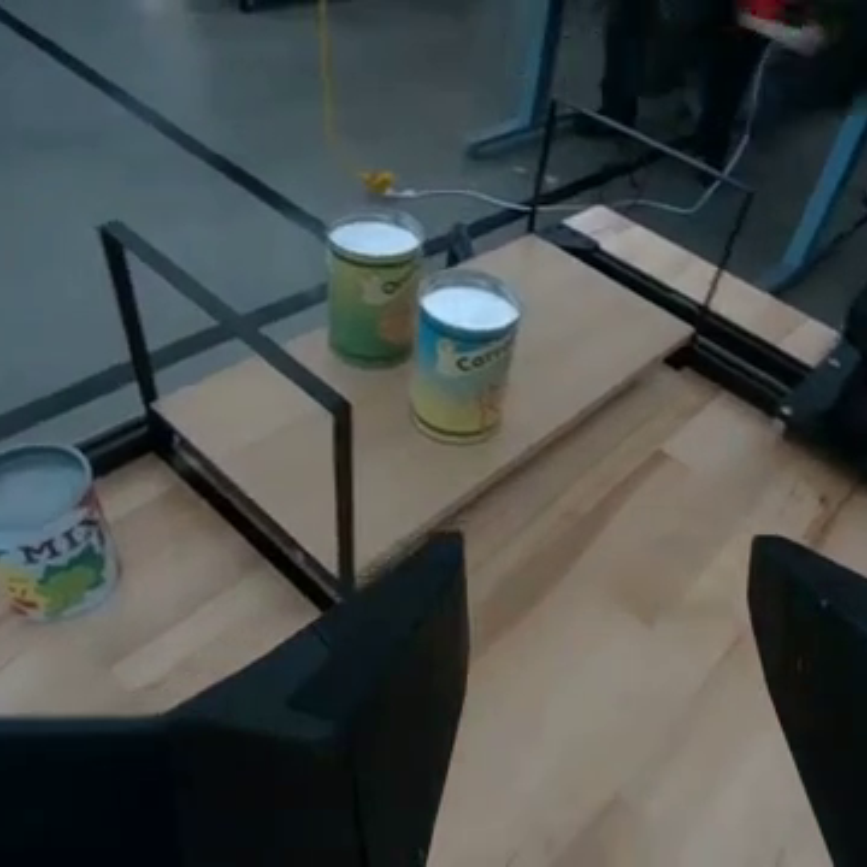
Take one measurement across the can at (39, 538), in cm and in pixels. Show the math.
Physical span ≈ 10.1 cm
Endpoints: (9, 448), (66, 617)
Span in the image = √((66 - 9)² + (617 - 448)²) = 178 px
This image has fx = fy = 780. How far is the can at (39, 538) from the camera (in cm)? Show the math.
Depth = focal length × physical span / span in the image = 780 × 10.1 / 178 = 44.3 cm
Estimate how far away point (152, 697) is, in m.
0.427
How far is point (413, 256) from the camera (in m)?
0.542
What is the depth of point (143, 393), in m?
0.518
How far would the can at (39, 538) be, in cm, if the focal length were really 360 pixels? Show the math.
Depth = focal length × physical span / span in the image = 360 × 10.1 / 178 = 20.4 cm
